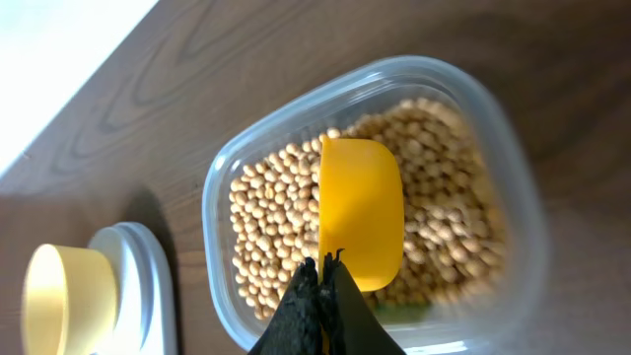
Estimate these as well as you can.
### Report the depth value at the surface at (x=213, y=184). Answer in a sentence.
The estimated depth of the surface at (x=213, y=184) from the camera is 0.188 m.

### Given the surface at (x=41, y=160) and the surface at (x=148, y=259), return the one closer to the camera. Answer in a sentence.
Comparing the surface at (x=41, y=160) and the surface at (x=148, y=259), the smaller distance from the camera belongs to the surface at (x=148, y=259).

### From where this photo was taken, how far away is the surface at (x=194, y=241)? Answer in a sentence.
The estimated depth of the surface at (x=194, y=241) from the camera is 0.309 m.

### Is it the surface at (x=582, y=61) or the surface at (x=296, y=57) that's farther from the camera? Answer in a sentence.
For the surface at (x=582, y=61) versus the surface at (x=296, y=57), the deeper object is the surface at (x=296, y=57).

### For this image, determine the depth of the surface at (x=92, y=46). Answer in a sentence.
The camera sees the surface at (x=92, y=46) at a depth of 0.449 m.

### Please estimate how far the surface at (x=41, y=160) lies from the surface at (x=213, y=184). Reply in plain English.
Straight-line distance, the surface at (x=41, y=160) to the surface at (x=213, y=184): 0.621 m.

### Distance of the surface at (x=296, y=57) relative to the surface at (x=582, y=61)? Answer in a sentence.
In the real scene, the surface at (x=582, y=61) and the surface at (x=296, y=57) are separated by 0.182 m, point to point.

### Quick check: how far is the surface at (x=92, y=46) from the surface at (x=148, y=259)? Answer in a sentence.
The segment joining the surface at (x=92, y=46) and the surface at (x=148, y=259) has a length of 0.337 m.

